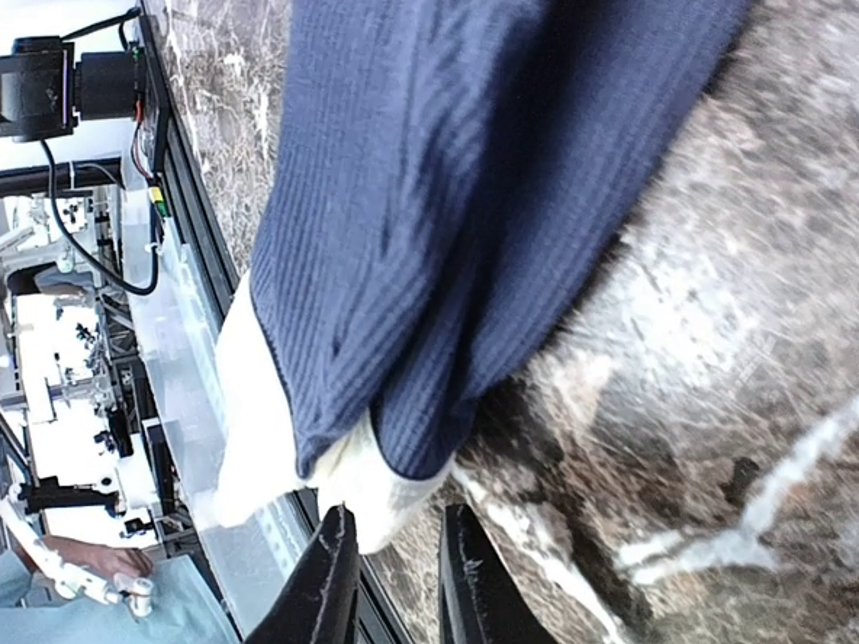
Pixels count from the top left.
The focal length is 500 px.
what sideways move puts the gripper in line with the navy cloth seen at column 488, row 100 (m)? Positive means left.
-0.011
